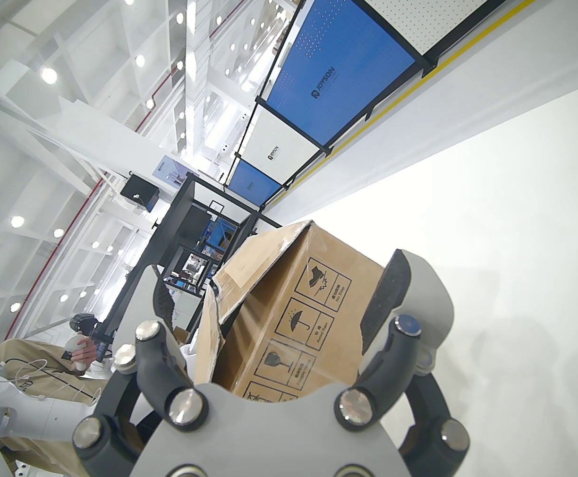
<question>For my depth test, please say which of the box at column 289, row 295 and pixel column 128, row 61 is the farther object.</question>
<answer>Pixel column 128, row 61 is deeper.</answer>
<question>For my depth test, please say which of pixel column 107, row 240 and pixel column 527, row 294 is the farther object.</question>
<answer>Pixel column 107, row 240 is deeper.</answer>
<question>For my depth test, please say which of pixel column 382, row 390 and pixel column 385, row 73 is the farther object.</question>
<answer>Pixel column 385, row 73 is deeper.</answer>
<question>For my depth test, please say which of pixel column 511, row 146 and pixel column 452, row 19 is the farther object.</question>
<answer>Pixel column 452, row 19 is deeper.</answer>
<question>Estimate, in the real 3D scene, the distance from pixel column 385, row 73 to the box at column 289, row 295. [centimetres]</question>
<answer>Somewhere around 257.9 centimeters.</answer>
